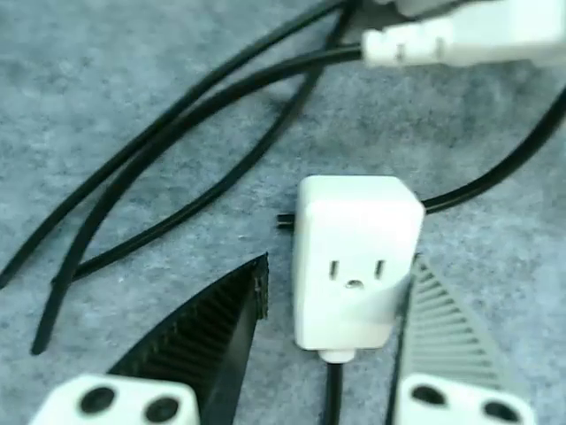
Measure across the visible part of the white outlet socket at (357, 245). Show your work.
True size ≈ 5.6 cm
Edge pixels: (350, 360), (362, 175)
Size in the image = √((362 - 350)² + (360 - 175)²) = 185 px
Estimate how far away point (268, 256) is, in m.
0.123
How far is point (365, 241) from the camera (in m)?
0.100
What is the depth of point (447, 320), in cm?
9.5
